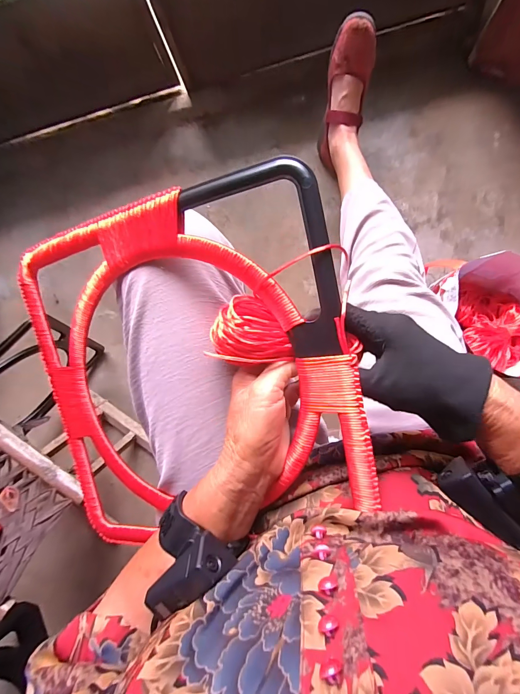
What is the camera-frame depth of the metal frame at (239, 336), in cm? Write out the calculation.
Opposite edges: (263, 161), (370, 512)
Actual span across the line of sight ≈ 34.2 cm
Apparent span = sqrt((370 - 263)^2 + (512 - 161)^2) = 367 px
Focal length ≈ 330 px
Distance = focal length * actual span / apparent span = 330 * 34.2 / 367 = 30.8 cm
